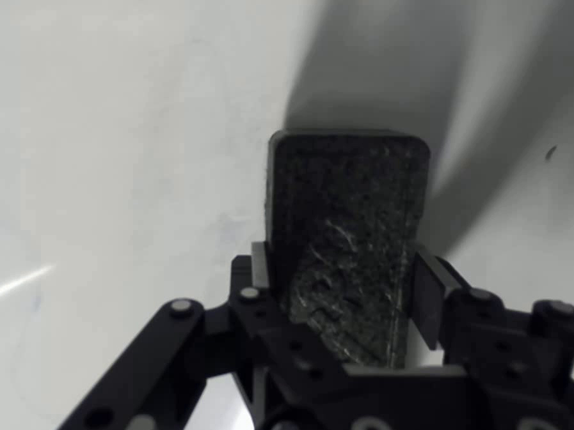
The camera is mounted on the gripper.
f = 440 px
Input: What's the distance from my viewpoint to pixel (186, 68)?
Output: It's about 15.9 cm away.
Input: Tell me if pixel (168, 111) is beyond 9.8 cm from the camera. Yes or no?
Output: yes
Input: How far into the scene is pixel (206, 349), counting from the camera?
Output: Looks like 11.5 cm.
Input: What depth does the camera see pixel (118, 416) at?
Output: 8.1 cm, roughly.
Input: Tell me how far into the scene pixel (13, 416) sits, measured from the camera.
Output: Its depth is about 20.9 cm.
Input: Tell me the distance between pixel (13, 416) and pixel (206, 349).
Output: About 16.3 cm apart.
